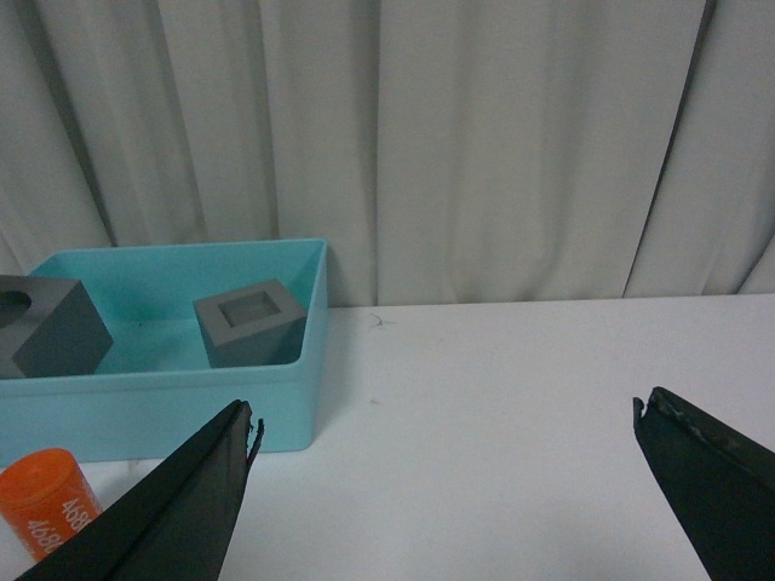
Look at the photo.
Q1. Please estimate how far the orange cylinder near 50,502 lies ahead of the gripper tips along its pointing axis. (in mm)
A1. 118 millimetres

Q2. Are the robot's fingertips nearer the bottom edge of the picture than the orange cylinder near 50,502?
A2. no

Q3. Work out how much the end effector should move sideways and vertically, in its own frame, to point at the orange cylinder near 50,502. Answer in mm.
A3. left 221 millimetres, then down 194 millimetres

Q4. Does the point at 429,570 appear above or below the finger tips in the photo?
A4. below

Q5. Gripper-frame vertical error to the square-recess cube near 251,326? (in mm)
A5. down 178 millimetres

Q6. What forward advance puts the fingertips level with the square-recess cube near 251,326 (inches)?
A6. 11.6 inches

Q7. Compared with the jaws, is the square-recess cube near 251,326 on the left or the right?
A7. left

